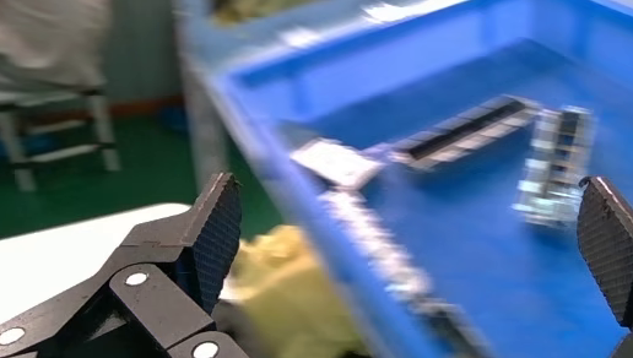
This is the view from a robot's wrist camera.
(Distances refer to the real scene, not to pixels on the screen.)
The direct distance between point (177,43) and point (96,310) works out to two hundred seventy-two centimetres.
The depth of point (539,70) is fifty-one centimetres.
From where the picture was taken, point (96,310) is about ten centimetres away.
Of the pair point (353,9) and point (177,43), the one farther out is point (177,43).
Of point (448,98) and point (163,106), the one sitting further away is point (163,106).
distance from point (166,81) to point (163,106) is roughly thirteen centimetres
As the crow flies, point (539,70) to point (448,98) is ten centimetres.
